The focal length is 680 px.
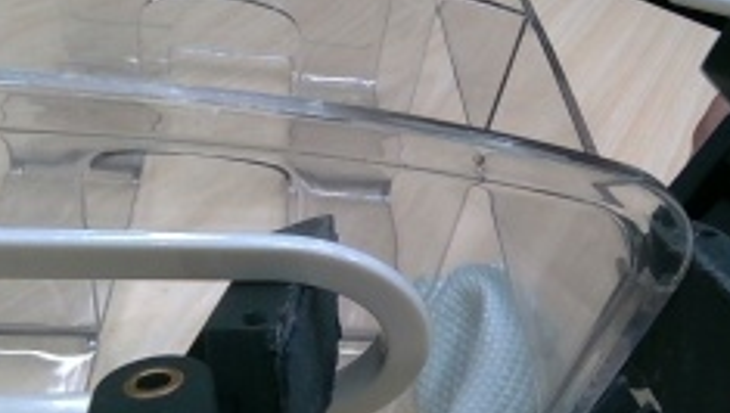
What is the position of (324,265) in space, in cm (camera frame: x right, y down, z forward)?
(-0.4, 0.7, 7.9)

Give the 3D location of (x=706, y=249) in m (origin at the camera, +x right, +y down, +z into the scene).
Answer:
(0.043, 0.006, 0.082)

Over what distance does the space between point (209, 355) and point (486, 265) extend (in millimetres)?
35

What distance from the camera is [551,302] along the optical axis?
0.281ft

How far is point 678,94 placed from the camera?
15.06 inches

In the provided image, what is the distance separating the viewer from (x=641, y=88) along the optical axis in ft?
1.254

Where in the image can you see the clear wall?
(476, 364)

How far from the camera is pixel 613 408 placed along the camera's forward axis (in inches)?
5.64

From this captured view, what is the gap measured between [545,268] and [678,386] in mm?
22

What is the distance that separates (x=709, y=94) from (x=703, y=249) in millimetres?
355

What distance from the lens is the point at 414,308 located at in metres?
0.083

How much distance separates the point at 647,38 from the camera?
1.412 feet

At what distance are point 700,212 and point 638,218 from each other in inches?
3.90

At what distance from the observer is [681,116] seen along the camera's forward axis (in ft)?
1.201

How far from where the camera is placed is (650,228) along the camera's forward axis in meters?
0.075
